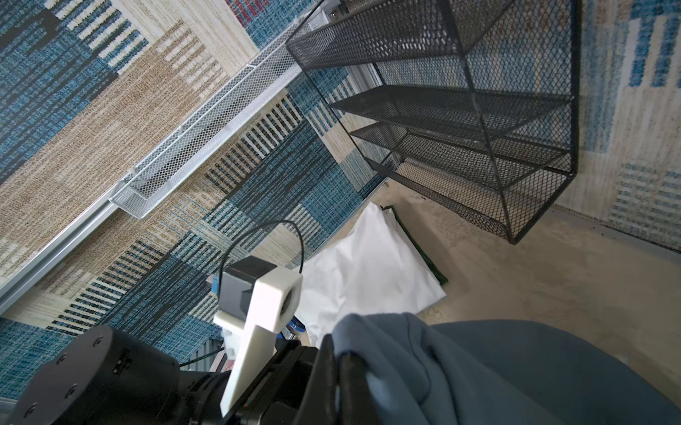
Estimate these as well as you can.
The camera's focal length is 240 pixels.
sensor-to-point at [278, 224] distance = 62.7 cm.
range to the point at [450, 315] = 37.2 cm.
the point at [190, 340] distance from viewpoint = 64.9 cm.
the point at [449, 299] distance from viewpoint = 38.5 cm.
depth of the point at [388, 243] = 43.8 cm.
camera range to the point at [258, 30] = 45.3 cm.
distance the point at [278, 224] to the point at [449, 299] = 42.4 cm.
